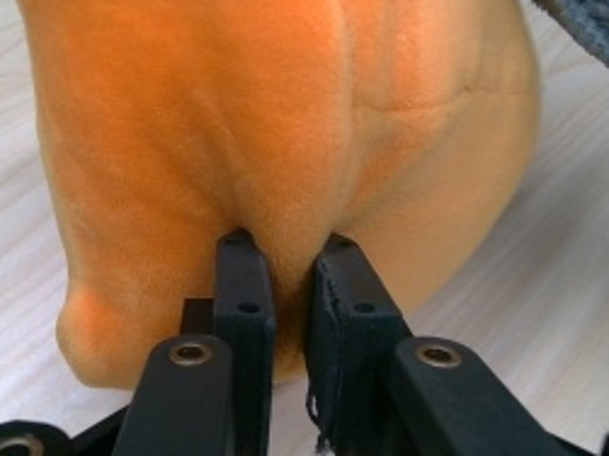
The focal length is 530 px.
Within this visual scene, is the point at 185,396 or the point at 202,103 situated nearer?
the point at 185,396

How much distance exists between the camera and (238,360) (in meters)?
0.077

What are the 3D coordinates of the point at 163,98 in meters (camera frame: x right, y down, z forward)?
(-0.028, -0.026, 0.103)

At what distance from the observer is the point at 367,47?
10.7cm

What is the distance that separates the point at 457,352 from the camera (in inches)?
2.93

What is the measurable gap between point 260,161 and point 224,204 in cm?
1.1

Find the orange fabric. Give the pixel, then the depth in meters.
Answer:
[282, 139], 0.102 meters

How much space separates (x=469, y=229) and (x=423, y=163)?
0.082 feet

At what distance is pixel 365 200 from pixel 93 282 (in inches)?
2.28

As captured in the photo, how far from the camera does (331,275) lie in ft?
0.294

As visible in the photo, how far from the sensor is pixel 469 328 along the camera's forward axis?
181 millimetres

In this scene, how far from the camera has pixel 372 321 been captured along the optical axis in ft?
0.256

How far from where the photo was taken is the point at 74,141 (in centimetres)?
10.7

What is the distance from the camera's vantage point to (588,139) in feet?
0.819

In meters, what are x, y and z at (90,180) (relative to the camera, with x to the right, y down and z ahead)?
(-0.039, -0.009, 0.092)

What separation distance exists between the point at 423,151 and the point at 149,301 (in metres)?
0.068

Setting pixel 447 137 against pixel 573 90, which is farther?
pixel 573 90

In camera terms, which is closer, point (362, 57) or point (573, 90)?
point (362, 57)
